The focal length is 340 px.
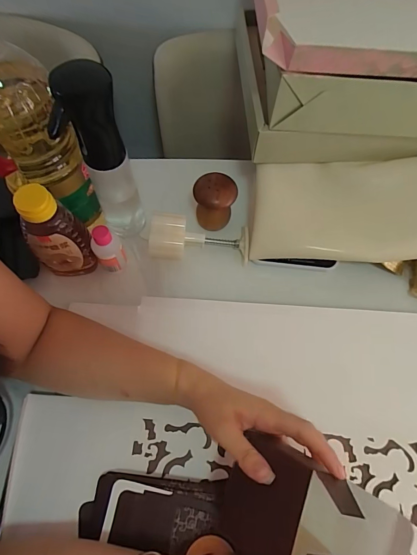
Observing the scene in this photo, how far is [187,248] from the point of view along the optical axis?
1.714ft

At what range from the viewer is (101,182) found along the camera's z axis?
0.476 m

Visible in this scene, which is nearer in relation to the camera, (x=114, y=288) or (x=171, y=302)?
(x=171, y=302)

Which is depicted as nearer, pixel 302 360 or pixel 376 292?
pixel 302 360

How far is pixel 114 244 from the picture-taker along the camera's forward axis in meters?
0.457

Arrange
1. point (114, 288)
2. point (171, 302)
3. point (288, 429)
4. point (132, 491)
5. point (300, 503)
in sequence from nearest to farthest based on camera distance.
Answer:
point (300, 503)
point (288, 429)
point (132, 491)
point (171, 302)
point (114, 288)

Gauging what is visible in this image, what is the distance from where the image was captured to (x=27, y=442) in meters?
0.394

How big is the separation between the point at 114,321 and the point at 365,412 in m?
0.334

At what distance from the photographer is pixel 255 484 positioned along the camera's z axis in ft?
0.944

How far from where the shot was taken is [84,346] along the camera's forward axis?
1.267 ft

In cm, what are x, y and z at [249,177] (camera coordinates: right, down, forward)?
(7.2, -17.5, 60.0)

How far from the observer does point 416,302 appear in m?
0.492

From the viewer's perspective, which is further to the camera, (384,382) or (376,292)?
(376,292)

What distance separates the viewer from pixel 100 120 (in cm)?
36.0

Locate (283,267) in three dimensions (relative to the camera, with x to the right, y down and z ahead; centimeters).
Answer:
(11.2, -1.6, 51.7)

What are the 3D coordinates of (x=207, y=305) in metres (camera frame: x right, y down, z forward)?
(-0.002, 0.037, 0.452)

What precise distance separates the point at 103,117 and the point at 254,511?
397mm

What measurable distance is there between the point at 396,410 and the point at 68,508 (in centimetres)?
38.6

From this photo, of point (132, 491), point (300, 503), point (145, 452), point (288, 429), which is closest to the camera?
point (300, 503)

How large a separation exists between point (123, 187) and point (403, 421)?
1.528 feet

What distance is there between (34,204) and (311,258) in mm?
357

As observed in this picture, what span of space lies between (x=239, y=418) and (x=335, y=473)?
92 millimetres

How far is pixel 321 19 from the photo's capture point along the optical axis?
1.997ft
